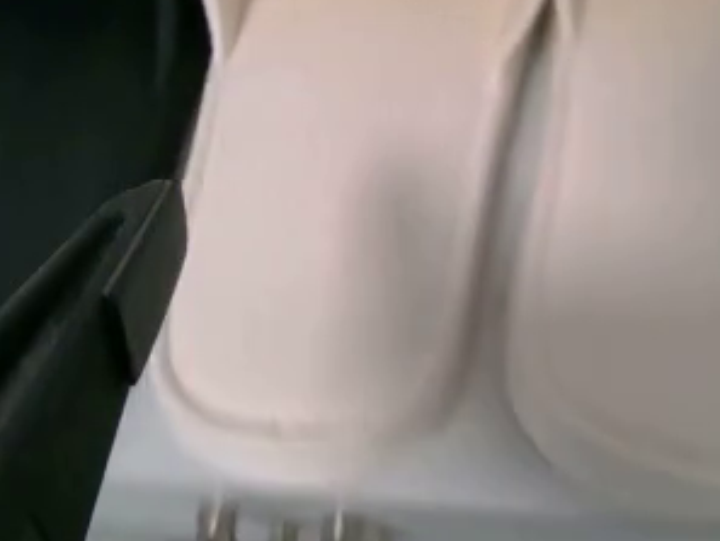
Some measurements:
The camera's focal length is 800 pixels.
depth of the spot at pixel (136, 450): 211 mm.
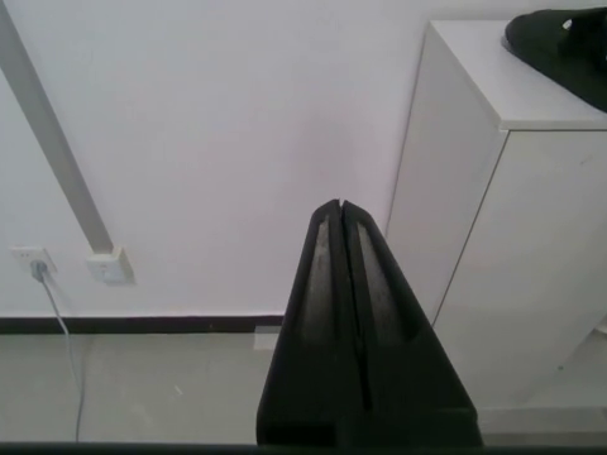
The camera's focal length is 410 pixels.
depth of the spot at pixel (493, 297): 578 mm.
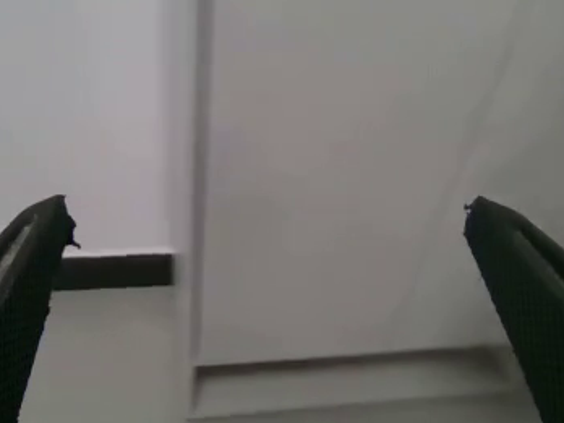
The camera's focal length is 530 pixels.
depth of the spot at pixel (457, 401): 889 mm.
